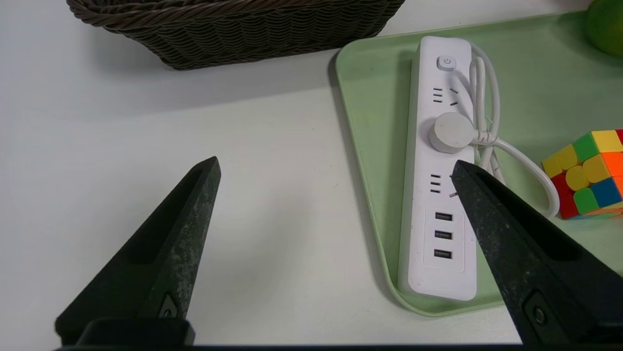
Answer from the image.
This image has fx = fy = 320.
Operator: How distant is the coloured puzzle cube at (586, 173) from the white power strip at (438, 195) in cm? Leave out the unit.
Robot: 11.3
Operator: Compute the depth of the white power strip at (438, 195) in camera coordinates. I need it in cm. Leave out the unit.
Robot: 24.1
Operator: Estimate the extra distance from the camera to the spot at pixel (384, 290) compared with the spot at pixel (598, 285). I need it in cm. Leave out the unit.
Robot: 18.0
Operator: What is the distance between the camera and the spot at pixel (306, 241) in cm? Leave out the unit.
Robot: 26.3
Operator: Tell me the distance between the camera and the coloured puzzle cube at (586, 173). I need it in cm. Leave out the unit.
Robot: 23.6
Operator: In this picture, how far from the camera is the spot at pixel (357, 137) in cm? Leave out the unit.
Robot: 29.6
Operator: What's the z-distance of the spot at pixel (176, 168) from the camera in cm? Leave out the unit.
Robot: 29.1
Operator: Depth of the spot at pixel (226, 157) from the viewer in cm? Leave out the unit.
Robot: 29.4
